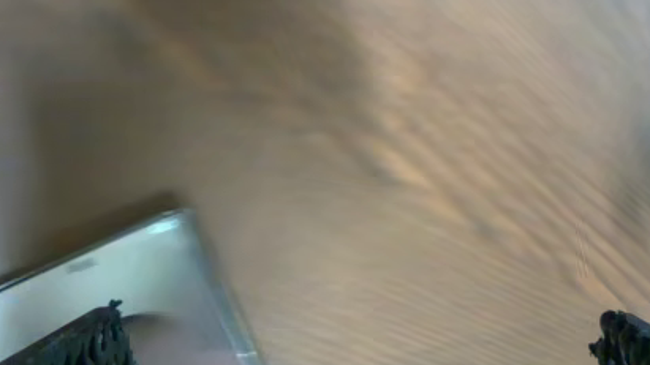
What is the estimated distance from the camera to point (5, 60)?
0.628 ft

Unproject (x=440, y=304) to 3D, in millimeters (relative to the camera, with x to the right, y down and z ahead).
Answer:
(64, 67, 282)

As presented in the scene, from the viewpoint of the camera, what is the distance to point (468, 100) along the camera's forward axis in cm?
29.7

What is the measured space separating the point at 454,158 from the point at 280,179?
4.24 inches

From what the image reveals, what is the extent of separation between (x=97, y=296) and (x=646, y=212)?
15.21 inches

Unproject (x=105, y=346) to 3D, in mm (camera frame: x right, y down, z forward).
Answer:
(-39, 29, 97)

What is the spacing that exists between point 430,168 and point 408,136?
0.074 ft

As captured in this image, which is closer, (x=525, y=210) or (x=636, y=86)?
(x=525, y=210)

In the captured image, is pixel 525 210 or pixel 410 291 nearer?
pixel 410 291

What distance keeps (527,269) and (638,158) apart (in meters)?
0.156

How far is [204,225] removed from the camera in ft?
0.730

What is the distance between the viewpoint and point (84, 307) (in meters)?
0.199

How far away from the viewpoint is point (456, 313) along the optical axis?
0.940 ft

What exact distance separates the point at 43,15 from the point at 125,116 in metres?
0.046

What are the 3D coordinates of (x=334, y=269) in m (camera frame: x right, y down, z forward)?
(0.005, 0.042, 0.251)

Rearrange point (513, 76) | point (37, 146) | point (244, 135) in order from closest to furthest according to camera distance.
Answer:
point (37, 146) < point (244, 135) < point (513, 76)

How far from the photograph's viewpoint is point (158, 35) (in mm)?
216

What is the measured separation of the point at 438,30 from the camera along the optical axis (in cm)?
28.8

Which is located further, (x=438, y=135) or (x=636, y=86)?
(x=636, y=86)

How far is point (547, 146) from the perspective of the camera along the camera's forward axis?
12.98 inches

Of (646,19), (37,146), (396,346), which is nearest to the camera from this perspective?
(37,146)

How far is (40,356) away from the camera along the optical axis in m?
0.080

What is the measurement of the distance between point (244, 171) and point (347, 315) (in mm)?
86
